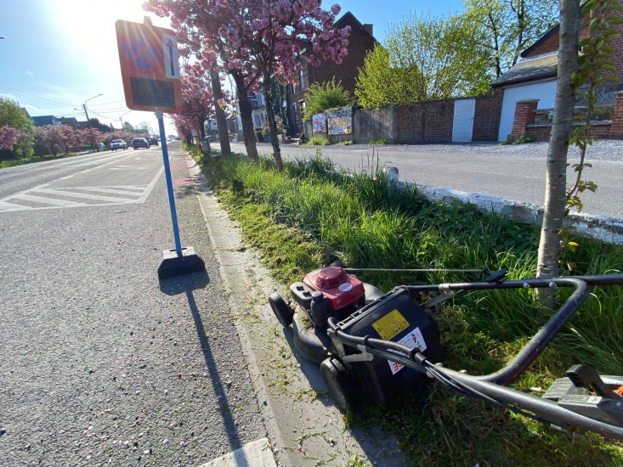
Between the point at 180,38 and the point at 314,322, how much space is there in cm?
878

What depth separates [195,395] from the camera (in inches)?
84.3

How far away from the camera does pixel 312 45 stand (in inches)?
269

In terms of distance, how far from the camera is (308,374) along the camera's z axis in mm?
2276

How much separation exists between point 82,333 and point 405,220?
10.9ft

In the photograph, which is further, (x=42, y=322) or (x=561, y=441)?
(x=42, y=322)

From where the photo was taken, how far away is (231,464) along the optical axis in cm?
171

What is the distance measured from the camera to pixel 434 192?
144 inches

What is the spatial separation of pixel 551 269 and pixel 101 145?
3052 inches

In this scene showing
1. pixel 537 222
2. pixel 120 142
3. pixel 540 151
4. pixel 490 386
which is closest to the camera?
pixel 490 386

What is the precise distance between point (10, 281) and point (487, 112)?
19.5 meters

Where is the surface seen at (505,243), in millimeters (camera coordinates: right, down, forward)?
(1713, 86, 2753)

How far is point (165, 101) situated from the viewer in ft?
11.7

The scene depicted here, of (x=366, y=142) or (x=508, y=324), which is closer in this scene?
(x=508, y=324)

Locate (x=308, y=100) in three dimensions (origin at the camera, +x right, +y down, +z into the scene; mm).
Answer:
(-303, -12317, 28969)

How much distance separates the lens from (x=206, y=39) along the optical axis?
751 centimetres

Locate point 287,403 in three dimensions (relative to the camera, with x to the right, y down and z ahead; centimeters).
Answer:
(-16, 112, 206)

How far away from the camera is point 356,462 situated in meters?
1.63

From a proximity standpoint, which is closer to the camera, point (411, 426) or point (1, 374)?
point (411, 426)

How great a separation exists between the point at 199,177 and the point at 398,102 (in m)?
14.3

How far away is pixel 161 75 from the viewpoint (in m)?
3.48

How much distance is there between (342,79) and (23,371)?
3525 cm

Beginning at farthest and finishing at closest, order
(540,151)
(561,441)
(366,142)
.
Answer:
(366,142) → (540,151) → (561,441)
